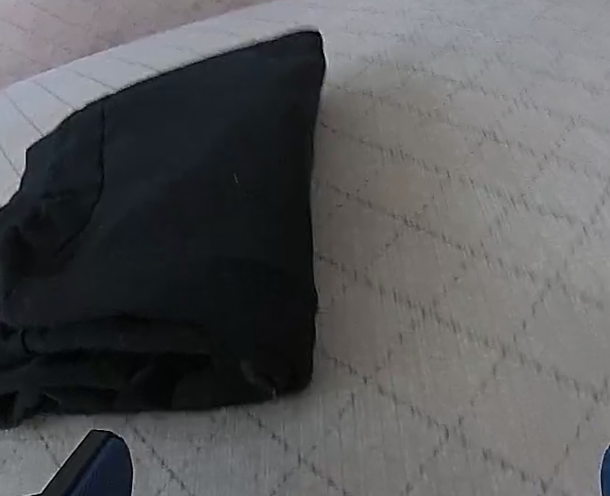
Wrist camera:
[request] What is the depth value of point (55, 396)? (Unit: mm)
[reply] 207
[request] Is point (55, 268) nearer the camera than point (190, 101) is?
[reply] Yes.
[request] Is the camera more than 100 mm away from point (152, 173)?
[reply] Yes.
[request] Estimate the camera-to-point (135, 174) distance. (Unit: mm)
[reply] 246
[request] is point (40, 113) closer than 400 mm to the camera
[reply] No.
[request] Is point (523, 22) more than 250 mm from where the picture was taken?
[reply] Yes.
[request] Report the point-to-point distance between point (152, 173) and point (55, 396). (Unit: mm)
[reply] 101
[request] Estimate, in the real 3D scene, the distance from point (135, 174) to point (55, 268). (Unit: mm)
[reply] 56
